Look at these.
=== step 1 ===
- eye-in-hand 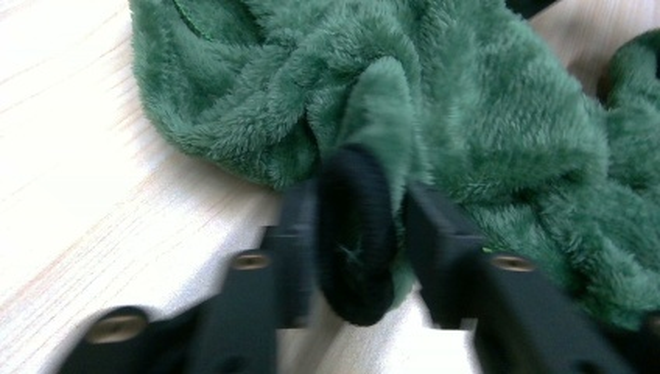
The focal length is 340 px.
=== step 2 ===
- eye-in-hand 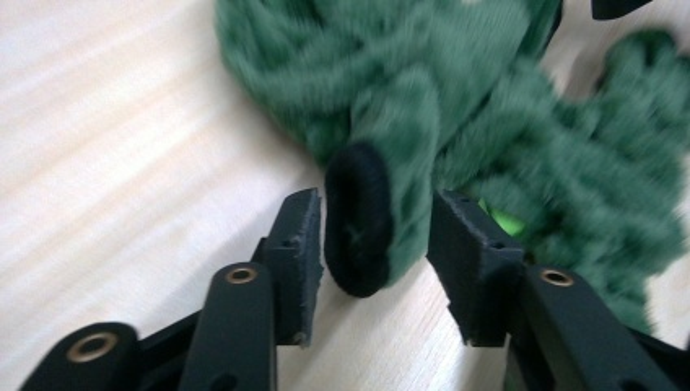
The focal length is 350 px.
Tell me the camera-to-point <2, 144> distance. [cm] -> 14.8 cm.
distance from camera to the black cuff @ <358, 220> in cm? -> 9.9 cm.
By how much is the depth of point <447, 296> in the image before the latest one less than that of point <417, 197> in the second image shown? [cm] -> 3.4 cm.
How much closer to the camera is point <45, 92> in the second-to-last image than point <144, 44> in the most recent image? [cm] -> 4.2 cm.
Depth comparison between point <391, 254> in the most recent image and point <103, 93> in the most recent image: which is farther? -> Point <103, 93> in the most recent image.
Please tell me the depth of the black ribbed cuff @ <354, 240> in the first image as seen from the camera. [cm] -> 9.3 cm.
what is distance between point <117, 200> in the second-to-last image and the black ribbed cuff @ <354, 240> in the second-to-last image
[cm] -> 9.1 cm.
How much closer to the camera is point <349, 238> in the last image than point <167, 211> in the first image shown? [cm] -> 2.1 cm.
